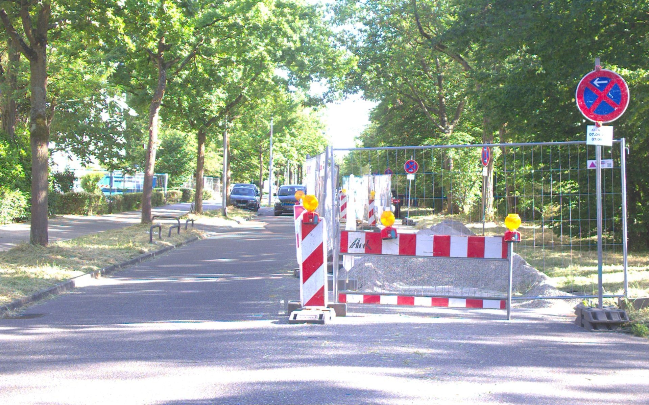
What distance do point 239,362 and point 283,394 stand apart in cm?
172

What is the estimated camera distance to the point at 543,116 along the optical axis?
26803mm

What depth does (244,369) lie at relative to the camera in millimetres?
9812

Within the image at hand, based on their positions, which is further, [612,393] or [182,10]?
[182,10]

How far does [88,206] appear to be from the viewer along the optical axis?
49.3 metres

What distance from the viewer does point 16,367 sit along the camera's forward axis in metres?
10.1

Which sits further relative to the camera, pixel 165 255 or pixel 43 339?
pixel 165 255

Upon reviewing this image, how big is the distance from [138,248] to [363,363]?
55.3 feet

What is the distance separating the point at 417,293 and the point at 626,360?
6463mm

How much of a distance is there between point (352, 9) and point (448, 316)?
37771mm

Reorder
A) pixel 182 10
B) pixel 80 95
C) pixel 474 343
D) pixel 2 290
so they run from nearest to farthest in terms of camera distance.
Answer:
pixel 474 343
pixel 2 290
pixel 182 10
pixel 80 95

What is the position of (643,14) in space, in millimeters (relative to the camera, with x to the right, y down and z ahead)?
(6063, -3461, 21858)

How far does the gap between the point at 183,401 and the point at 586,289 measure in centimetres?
923

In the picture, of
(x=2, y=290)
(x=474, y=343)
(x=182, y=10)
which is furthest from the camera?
(x=182, y=10)

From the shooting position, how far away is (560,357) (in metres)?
10.7

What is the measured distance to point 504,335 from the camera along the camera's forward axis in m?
12.3

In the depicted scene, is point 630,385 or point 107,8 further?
point 107,8

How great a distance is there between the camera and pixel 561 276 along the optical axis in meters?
18.3

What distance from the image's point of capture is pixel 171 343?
1162cm

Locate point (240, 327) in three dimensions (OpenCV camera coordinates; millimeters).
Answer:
(-910, 1419, 12829)

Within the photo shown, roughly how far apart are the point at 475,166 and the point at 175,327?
4024 centimetres

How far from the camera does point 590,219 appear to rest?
91.6 feet

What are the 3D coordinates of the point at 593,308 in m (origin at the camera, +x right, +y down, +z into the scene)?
(3.52, 1.43, 15.02)
